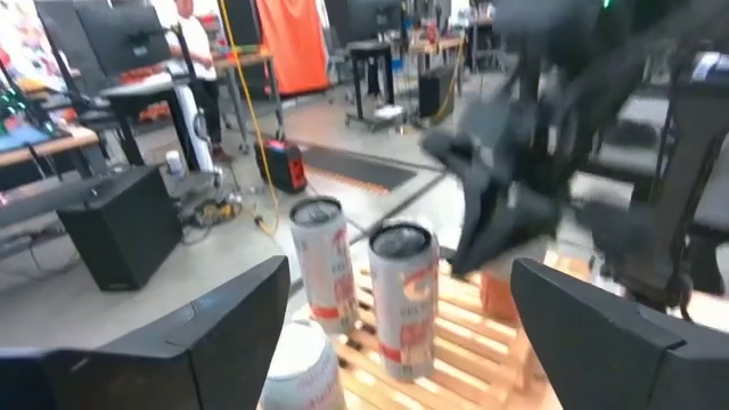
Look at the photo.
To grasp the can at 317,216, what opening width is needed? Roughly is fine. Reply in plain English. -> About 2 in.
Tell me how long the can at 317,216 is, end to end. Roughly is fine. Reply in plain English. -> Estimated 6 in.
Camera distance of the can at 317,216? Roughly is fine. Reply in plain English. -> Around 14 in.
